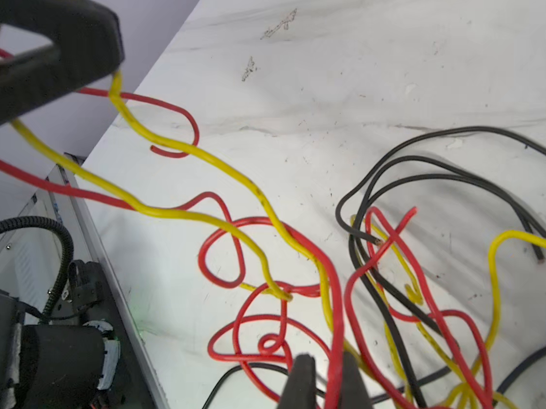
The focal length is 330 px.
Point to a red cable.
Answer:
[332, 397]

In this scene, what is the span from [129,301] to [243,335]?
0.458 ft

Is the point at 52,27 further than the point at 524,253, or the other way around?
the point at 524,253

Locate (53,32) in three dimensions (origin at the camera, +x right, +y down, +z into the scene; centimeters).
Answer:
(-5.7, -4.3, 9.3)

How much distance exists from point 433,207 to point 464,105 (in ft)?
0.227

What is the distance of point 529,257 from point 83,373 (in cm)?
32.0

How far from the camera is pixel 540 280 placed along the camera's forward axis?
0.153 metres

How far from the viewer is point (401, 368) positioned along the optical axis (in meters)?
0.182

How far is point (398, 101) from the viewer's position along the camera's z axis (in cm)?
22.9

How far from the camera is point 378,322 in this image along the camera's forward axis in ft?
0.644

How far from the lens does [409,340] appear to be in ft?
0.602

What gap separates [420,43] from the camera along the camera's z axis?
9.10 inches

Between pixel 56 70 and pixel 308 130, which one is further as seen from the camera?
pixel 308 130

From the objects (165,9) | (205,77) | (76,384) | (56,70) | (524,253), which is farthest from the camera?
(165,9)

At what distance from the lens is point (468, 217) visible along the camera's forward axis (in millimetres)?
181

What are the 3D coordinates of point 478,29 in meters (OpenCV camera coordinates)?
(0.146, -0.116, 0.207)

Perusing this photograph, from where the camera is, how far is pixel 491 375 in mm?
144

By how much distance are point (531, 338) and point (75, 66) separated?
0.215 metres
